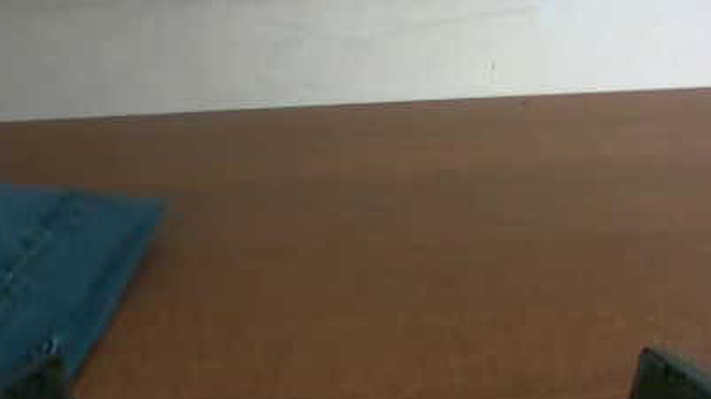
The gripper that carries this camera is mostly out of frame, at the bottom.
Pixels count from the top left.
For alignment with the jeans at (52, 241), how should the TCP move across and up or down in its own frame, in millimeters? left: 188 millimeters / down: 121 millimeters
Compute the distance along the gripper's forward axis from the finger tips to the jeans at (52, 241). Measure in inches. 9.2 inches
